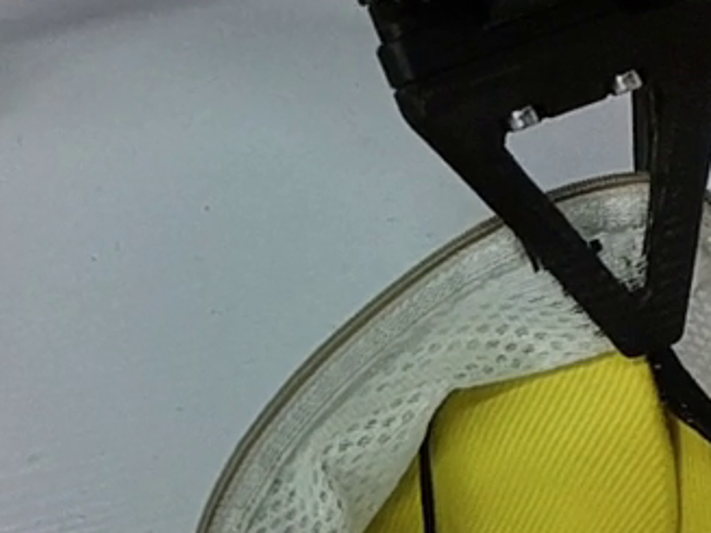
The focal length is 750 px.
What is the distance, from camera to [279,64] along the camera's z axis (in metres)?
0.403

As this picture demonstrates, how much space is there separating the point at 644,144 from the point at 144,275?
228 mm

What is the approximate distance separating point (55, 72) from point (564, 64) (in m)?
0.345

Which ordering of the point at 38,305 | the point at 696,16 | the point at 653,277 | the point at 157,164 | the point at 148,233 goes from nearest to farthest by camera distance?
the point at 696,16 < the point at 653,277 < the point at 38,305 < the point at 148,233 < the point at 157,164

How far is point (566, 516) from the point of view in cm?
16.7

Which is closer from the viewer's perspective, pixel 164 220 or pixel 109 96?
pixel 164 220

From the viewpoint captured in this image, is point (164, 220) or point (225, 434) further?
point (164, 220)

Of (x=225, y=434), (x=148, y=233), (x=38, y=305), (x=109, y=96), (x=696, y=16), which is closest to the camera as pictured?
(x=696, y=16)

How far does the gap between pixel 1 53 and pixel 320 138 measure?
0.209 m

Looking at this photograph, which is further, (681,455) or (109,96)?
(109,96)

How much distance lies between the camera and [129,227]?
0.332 m

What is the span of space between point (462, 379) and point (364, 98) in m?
0.248

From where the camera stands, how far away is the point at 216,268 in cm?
32.1

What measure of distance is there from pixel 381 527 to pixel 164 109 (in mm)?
262

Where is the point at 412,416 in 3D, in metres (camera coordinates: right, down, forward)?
(0.013, 0.034, 0.169)

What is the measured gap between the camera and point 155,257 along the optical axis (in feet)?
1.059

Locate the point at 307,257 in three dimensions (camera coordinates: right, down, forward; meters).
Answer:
(-0.021, -0.004, 0.326)

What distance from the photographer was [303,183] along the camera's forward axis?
0.351 metres

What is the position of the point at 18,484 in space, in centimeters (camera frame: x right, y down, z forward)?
(-13.0, 8.1, 25.8)

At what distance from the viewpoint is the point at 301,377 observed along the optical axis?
169mm

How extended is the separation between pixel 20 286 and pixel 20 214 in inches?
1.68

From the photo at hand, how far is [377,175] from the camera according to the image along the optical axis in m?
0.356

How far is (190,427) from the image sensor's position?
0.909ft
